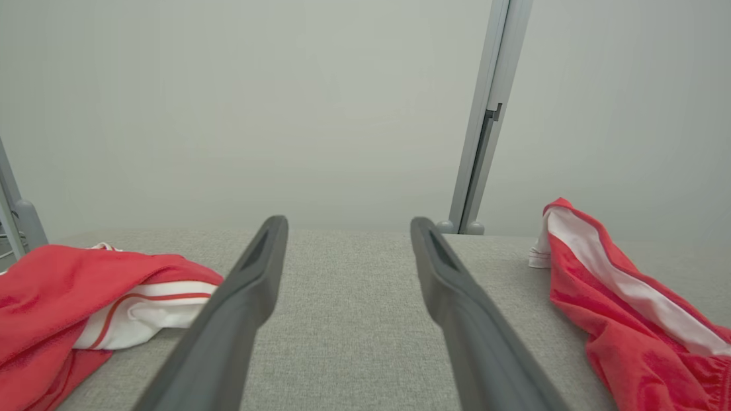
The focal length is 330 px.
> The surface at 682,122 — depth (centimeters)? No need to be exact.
In this image, the depth of the surface at 682,122 is roughly 65 centimeters.
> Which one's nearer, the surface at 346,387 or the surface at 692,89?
In the comparison between the surface at 346,387 and the surface at 692,89, the closer to the camera is the surface at 346,387.
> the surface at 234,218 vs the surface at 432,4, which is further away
Of the surface at 234,218 and the surface at 432,4, the more distant from the viewpoint is the surface at 234,218.
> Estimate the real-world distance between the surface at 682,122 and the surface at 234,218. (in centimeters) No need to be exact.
Measured point to point, the surface at 682,122 and the surface at 234,218 are 96 centimeters apart.
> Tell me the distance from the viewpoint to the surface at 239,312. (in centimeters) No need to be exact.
The estimated depth of the surface at 239,312 from the camera is 7 centimeters.
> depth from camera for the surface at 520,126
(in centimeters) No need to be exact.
The z-distance from the camera to the surface at 520,126 is 65 centimeters.
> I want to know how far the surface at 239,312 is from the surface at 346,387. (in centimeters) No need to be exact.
The straight-line distance between the surface at 239,312 and the surface at 346,387 is 18 centimeters.
